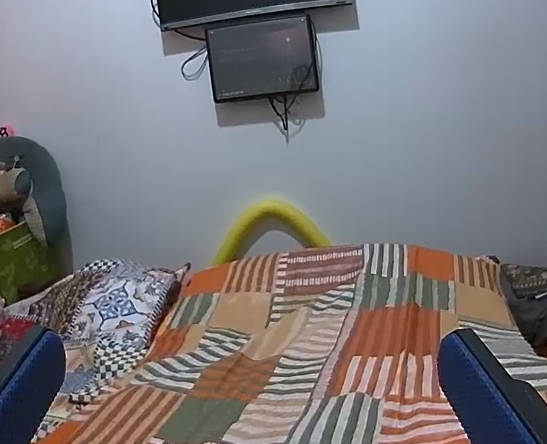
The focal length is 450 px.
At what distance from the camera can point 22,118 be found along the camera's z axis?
5.727ft

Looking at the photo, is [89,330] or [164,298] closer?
[89,330]

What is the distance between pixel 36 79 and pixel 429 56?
1640mm

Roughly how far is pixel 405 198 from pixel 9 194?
1.620m

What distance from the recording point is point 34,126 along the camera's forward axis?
1751 millimetres

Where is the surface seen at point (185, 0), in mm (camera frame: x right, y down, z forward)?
(-318, -821, 1491)

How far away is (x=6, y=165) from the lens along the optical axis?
5.491 feet

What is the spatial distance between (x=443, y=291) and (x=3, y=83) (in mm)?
1951

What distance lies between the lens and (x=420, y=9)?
1.504 m

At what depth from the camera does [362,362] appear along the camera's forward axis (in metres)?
0.625

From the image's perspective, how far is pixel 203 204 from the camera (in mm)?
1795

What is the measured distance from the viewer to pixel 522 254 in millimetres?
1745

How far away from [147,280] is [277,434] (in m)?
0.652

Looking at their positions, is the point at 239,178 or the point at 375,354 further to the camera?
the point at 239,178

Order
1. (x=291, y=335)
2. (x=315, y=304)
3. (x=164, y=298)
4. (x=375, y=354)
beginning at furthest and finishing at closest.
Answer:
1. (x=164, y=298)
2. (x=315, y=304)
3. (x=291, y=335)
4. (x=375, y=354)

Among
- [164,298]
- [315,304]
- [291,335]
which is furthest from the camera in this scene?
[164,298]

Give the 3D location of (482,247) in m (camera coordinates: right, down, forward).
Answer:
(0.889, 0.112, 1.750)

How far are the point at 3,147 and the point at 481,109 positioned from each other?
201.5cm

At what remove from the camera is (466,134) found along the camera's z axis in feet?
5.324

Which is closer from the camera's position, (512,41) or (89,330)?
(89,330)

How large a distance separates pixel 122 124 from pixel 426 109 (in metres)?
1.210

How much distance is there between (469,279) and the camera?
88.9 centimetres

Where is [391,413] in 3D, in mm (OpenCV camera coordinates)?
(147, 234, 501)
